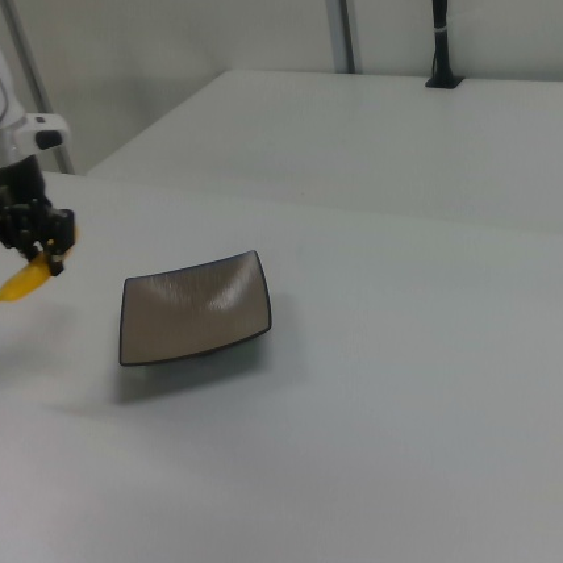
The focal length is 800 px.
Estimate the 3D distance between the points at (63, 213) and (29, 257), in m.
0.103
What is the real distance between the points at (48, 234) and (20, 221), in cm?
3.9
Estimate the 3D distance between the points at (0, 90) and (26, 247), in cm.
25.4
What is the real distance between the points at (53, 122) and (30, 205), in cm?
11.4
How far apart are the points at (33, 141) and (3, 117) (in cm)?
4.7
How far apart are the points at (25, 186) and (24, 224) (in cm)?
6.1
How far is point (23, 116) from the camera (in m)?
0.996
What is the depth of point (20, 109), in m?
0.995
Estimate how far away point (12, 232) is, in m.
1.074
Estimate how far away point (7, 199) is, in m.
1.015
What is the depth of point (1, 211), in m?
1.066
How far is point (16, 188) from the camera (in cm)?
101.2
